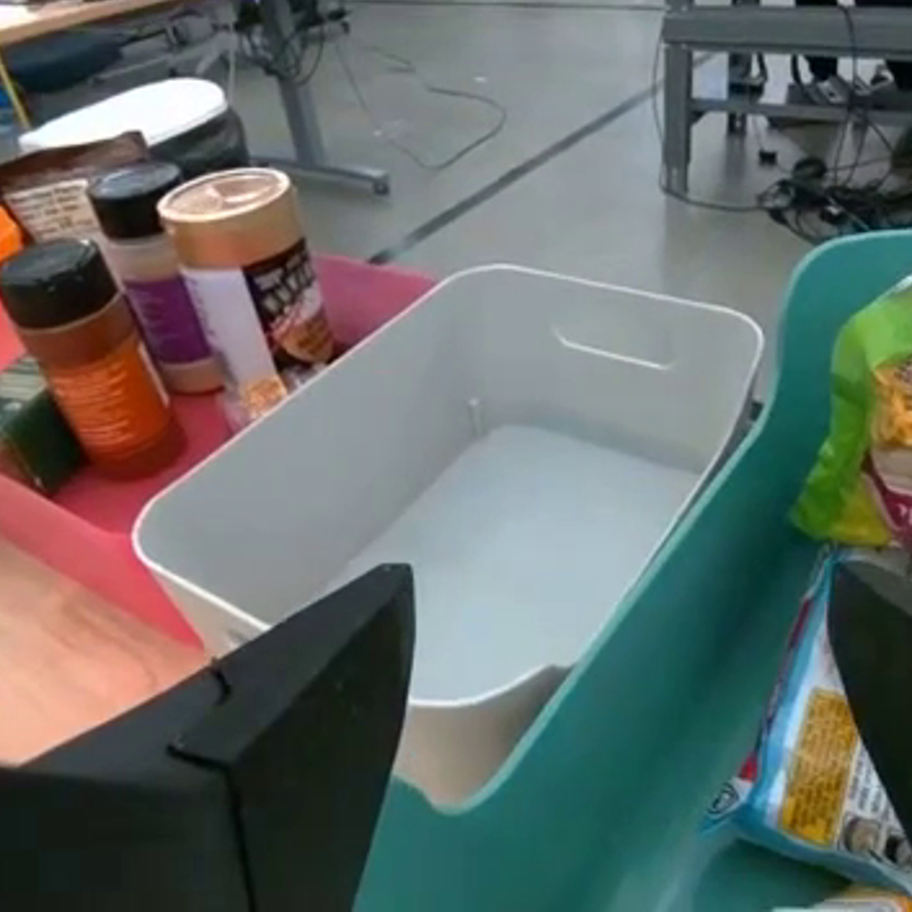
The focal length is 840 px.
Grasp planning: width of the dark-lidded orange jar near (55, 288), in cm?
4.2 cm

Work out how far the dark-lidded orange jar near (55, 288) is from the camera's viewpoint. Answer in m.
0.338 m

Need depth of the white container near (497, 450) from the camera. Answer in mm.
385 mm

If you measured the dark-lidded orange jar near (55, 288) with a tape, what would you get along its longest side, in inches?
4.4 in

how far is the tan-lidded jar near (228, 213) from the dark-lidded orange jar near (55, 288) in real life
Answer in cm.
7.6 cm

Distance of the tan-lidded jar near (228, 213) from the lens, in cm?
35.2 cm

